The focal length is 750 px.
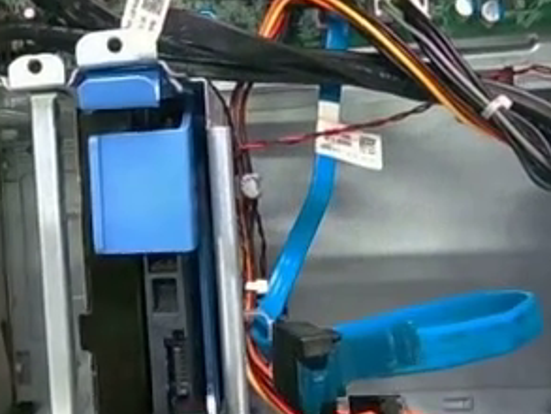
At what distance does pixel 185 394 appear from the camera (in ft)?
0.548

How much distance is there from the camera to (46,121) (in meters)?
0.160

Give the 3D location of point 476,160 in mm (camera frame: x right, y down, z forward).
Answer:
(80, -19, 320)

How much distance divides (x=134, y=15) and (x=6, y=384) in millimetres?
164

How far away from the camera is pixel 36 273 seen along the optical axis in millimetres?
315

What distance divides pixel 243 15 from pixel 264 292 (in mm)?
114

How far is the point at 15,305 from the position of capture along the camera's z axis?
1.026 feet

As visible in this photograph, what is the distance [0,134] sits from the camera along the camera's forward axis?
307mm

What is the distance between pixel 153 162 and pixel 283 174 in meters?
0.161

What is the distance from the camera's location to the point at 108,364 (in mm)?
165

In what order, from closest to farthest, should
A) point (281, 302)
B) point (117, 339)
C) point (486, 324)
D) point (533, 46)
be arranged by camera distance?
point (117, 339), point (486, 324), point (281, 302), point (533, 46)

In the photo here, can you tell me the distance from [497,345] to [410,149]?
0.145 meters

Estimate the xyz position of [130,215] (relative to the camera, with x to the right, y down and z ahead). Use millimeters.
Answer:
(-31, 2, 158)

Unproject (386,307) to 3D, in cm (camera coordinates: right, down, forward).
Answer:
(4.4, 4.1, 32.4)

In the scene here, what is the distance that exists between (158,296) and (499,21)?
19.4 cm

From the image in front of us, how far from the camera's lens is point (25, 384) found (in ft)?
1.026

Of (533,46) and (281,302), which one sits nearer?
(281,302)

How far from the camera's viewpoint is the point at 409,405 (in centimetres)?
32.5

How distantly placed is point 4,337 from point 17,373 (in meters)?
0.021

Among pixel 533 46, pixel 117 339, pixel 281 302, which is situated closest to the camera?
pixel 117 339

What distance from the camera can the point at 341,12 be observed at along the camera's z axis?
0.255 m

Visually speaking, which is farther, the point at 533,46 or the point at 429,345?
the point at 533,46
